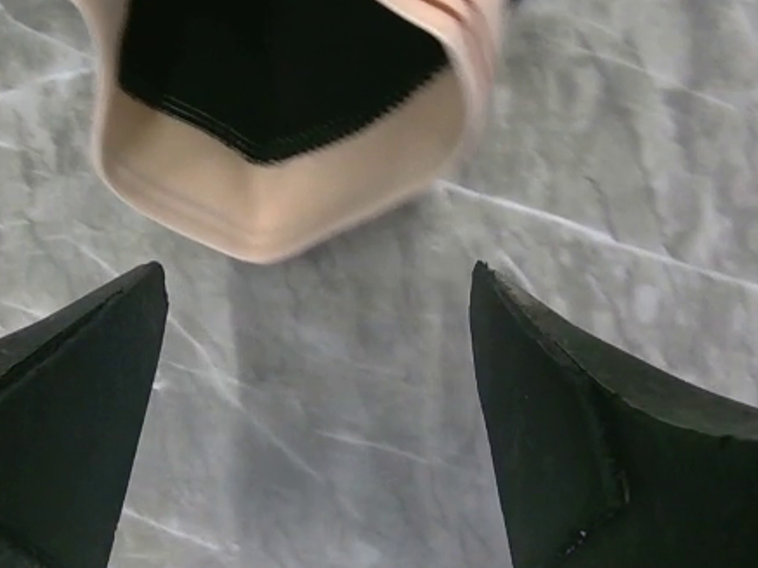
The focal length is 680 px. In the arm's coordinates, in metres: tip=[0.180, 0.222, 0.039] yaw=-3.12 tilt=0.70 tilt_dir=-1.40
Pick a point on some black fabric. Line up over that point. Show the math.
Black fabric: pixel (252, 40)
Going straight down, the gripper lands at: (332, 246)
Offset right in the image: about -0.016 m
Offset up in the image: about 0.051 m
Image right, in the arm's axes = (cos(yaw), sin(yaw)) = (cos(-3.12), sin(-3.12)) = (-1.000, -0.022)
Image up, in the arm's axes = (-sin(yaw), cos(yaw)) = (0.022, -1.000)
Move = offset right * image right + offset up * image up = -0.016 * (-1.000, -0.022) + 0.051 * (0.022, -1.000) = (0.017, -0.051) m
Goal = tip + move = (0.180, 0.222) + (0.017, -0.051) = (0.197, 0.171) m
Length of the move = sqrt(0.017^2 + (-0.051)^2) = 0.054 m
Lined up already (within 0.02 m)? 0.054 >= 0.02, so no
